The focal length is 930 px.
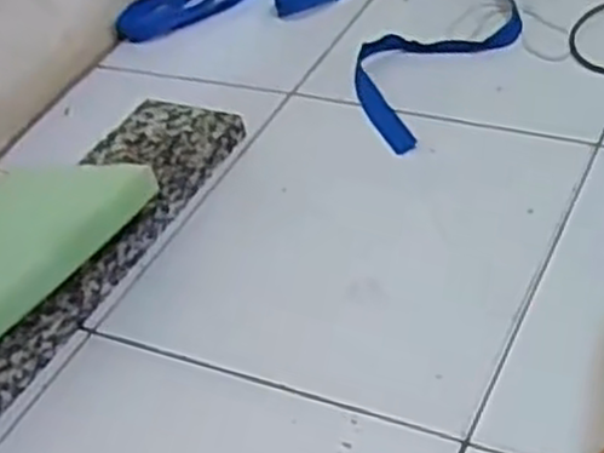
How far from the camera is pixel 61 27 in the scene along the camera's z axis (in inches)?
50.23

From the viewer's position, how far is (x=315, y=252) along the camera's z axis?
0.95m

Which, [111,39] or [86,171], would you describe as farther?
[111,39]

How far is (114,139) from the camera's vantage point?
1.07 metres

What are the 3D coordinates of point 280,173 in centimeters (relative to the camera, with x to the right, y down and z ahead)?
(-2.2, -5.9, 104.7)

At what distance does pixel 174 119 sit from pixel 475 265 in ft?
1.34

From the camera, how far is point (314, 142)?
1.07 meters

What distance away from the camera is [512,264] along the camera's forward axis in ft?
2.92

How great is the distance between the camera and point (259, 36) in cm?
125.5

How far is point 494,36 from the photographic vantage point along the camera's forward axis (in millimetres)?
1138

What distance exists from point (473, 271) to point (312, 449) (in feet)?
0.77

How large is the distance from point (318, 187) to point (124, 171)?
0.20 metres

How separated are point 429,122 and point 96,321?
0.41 m

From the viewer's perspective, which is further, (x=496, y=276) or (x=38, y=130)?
(x=38, y=130)

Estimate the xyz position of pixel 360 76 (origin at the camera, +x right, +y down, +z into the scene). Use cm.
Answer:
(7.2, -18.2, 113.6)

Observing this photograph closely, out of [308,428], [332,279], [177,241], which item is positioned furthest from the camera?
[177,241]

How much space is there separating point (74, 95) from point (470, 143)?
543 millimetres

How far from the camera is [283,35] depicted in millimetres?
1243

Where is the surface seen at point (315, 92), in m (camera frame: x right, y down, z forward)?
(0.018, -0.164, 1.148)

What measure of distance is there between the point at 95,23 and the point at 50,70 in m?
0.10

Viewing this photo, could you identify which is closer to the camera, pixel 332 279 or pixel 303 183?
pixel 332 279

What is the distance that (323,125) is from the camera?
1091 mm

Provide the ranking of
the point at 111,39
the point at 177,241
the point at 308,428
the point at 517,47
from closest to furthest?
1. the point at 308,428
2. the point at 177,241
3. the point at 517,47
4. the point at 111,39
